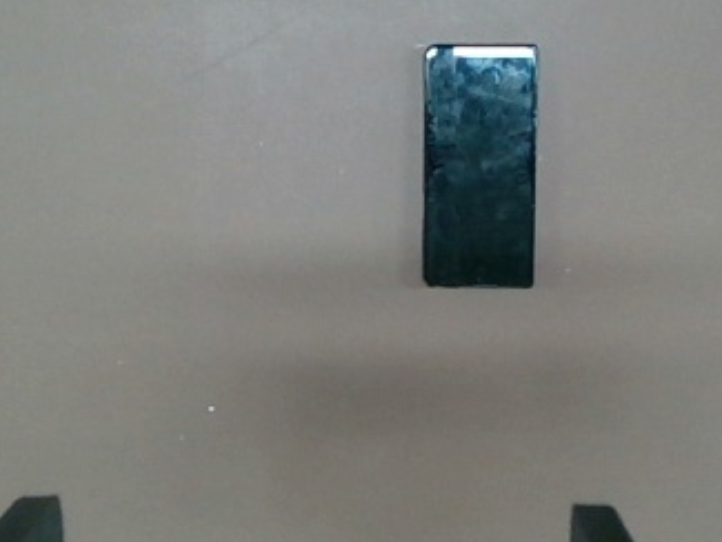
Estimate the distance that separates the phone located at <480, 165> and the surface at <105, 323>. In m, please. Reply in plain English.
Estimated: 0.271 m.
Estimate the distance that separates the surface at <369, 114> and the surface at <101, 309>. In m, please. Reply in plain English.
Estimated: 0.222 m.
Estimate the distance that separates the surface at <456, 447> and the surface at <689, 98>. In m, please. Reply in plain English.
Estimated: 0.278 m.
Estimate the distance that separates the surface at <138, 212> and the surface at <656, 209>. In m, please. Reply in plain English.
Estimated: 0.340 m.
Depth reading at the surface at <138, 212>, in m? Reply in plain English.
The surface at <138, 212> sits about 0.569 m away.
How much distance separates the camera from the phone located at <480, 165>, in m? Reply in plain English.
The phone located at <480, 165> sits about 0.549 m away.
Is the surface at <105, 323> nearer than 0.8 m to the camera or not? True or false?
true
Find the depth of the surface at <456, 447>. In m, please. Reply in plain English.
About 0.594 m.
